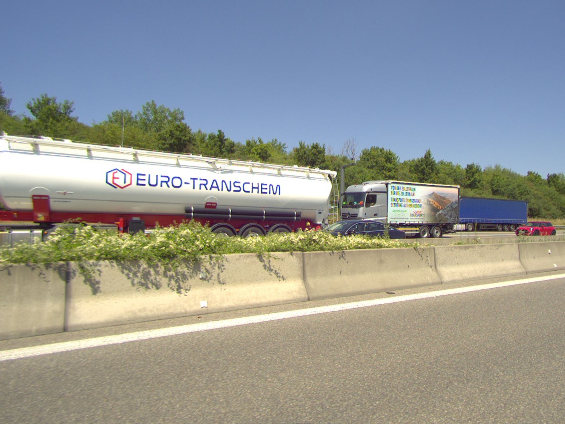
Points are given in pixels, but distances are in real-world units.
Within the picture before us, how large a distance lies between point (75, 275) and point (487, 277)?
8473 mm

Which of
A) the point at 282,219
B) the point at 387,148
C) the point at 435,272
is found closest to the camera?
the point at 435,272

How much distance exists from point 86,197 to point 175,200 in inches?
113

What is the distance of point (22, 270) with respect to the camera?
4410mm

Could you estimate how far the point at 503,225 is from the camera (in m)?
42.6

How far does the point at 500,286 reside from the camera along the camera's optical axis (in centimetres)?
704

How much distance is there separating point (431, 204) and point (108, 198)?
2114cm

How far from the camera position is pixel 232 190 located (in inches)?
564

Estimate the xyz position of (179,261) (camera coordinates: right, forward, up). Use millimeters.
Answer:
(-1520, 5240, -710)

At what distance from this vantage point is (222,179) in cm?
1419

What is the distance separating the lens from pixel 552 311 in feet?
17.2

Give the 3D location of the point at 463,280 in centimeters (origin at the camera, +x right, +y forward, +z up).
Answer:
(410, 765, -148)

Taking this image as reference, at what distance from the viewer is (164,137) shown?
40377 mm

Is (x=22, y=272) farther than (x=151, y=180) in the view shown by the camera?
No

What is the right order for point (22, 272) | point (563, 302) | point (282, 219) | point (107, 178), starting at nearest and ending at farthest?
point (22, 272)
point (563, 302)
point (107, 178)
point (282, 219)

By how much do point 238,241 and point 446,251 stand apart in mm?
5099

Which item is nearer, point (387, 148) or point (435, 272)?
point (435, 272)

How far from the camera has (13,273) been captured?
437 centimetres

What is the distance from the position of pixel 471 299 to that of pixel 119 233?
623 centimetres

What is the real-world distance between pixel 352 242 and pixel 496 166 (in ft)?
279

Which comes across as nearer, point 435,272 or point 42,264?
point 42,264

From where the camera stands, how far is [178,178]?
43.9 feet

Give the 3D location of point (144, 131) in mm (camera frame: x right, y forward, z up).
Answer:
(-16081, 41827, 9071)
